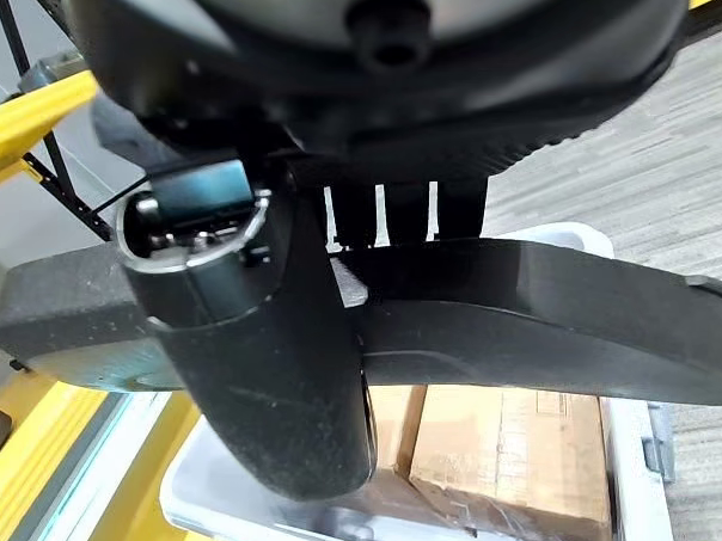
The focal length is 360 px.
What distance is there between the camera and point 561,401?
0.403m

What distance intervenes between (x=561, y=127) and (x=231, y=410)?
9.1 centimetres

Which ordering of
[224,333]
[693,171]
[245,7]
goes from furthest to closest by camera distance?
[693,171], [224,333], [245,7]

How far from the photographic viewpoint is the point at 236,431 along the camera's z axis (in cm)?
9.0

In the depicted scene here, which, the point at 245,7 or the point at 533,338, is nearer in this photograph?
the point at 245,7

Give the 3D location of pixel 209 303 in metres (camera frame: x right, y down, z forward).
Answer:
(-0.028, 0.006, 0.067)

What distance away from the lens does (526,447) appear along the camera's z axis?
38.5 centimetres

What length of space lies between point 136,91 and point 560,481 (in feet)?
1.433

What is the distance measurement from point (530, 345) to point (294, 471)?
0.078 metres

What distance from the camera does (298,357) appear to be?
8.0cm

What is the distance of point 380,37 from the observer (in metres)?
0.050

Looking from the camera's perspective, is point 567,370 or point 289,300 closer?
point 289,300

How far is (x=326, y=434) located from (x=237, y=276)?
2.15 inches

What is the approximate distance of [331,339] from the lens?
0.287 ft

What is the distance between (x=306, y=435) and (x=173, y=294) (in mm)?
52

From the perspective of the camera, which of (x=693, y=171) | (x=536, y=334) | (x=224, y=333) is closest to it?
(x=224, y=333)

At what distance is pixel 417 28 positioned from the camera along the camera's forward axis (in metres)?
0.050

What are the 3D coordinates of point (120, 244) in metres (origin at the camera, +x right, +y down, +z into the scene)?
(-0.044, -0.005, 0.065)

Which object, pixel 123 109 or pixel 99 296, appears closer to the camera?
pixel 123 109

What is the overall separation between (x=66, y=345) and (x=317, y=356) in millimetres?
91

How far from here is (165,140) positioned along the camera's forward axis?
0.064 metres

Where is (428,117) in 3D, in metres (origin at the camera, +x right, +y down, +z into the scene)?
(0.011, -0.025, 0.060)

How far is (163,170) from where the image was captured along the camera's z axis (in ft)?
0.218
